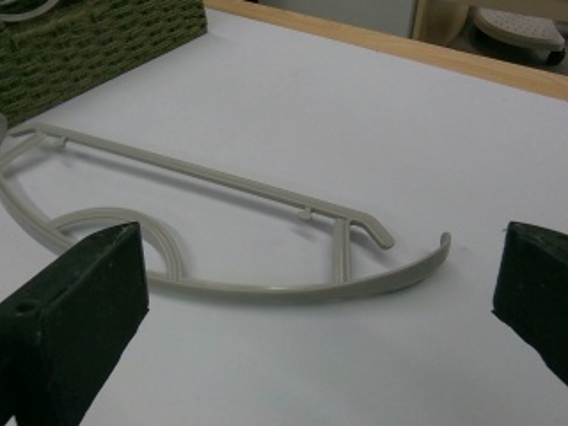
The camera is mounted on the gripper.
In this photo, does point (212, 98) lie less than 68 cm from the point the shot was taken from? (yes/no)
yes
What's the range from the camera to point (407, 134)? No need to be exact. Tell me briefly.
34 cm from the camera.
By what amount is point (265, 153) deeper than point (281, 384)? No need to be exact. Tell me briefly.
About 13 cm.
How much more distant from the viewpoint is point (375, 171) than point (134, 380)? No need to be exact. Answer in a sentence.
Point (375, 171) is 10 cm farther back.
